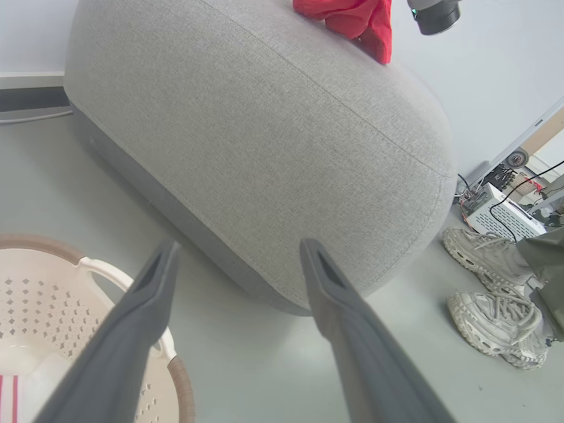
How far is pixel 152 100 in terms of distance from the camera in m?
0.365

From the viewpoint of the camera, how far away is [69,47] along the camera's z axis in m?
0.397

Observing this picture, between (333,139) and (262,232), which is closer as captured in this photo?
(333,139)

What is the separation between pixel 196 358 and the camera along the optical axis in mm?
374

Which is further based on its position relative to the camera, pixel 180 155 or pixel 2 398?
pixel 180 155

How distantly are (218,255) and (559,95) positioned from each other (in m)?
1.569

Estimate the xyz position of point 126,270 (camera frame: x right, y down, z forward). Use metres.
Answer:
(-0.221, 0.084, 0.406)

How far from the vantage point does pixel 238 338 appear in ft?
1.419

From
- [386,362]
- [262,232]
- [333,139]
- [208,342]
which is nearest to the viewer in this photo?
[386,362]

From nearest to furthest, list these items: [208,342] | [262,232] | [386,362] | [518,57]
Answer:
[386,362] < [262,232] < [208,342] < [518,57]

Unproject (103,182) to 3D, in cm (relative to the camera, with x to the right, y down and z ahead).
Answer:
(-30.9, -5.2, 49.8)

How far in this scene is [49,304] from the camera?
0.796ft

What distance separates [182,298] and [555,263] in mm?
976

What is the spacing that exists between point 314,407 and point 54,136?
0.631 meters

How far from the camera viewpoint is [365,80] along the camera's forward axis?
0.343 metres

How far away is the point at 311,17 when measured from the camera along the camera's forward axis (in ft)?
1.235

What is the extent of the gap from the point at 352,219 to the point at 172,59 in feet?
0.883

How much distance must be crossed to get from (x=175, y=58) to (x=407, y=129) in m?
0.264

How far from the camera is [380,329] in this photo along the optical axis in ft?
0.234

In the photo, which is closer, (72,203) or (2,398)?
(2,398)

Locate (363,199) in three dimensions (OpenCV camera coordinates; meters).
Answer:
(0.081, -0.011, 0.311)

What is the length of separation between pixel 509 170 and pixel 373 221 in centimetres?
192.2

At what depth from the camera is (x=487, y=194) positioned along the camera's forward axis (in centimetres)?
134.4
